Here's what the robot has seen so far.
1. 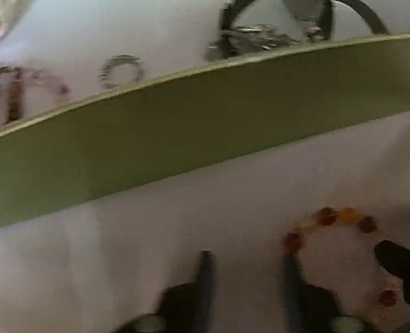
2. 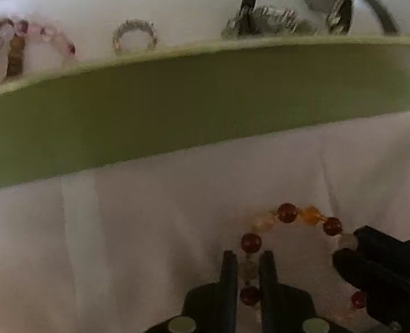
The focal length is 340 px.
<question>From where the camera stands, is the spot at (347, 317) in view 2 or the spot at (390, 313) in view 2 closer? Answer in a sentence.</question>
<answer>For the spot at (347, 317) in view 2 versus the spot at (390, 313) in view 2, closer to the camera is the spot at (390, 313) in view 2.</answer>
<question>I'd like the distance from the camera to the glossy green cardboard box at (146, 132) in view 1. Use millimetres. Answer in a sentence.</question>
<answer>The z-distance from the camera to the glossy green cardboard box at (146, 132) in view 1 is 102 millimeters.</answer>
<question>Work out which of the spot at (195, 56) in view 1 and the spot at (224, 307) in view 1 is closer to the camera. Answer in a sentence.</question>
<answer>In the comparison between the spot at (195, 56) in view 1 and the spot at (224, 307) in view 1, the closer to the camera is the spot at (224, 307) in view 1.</answer>
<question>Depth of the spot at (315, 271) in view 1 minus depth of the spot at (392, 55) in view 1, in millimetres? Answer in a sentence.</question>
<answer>The camera's distance to the spot at (315, 271) in view 1 is greater than its distance to the spot at (392, 55) in view 1 by 36 millimeters.</answer>
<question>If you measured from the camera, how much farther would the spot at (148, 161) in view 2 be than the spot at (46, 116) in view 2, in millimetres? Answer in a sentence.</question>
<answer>The depth of the spot at (148, 161) in view 2 exceeds that of the spot at (46, 116) in view 2 by 56 millimeters.</answer>
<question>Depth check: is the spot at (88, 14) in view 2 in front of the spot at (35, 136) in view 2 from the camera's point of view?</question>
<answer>No</answer>
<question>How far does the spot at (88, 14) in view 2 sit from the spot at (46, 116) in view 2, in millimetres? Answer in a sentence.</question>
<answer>As the crow flies, the spot at (46, 116) in view 2 to the spot at (88, 14) in view 2 is 97 millimeters.</answer>
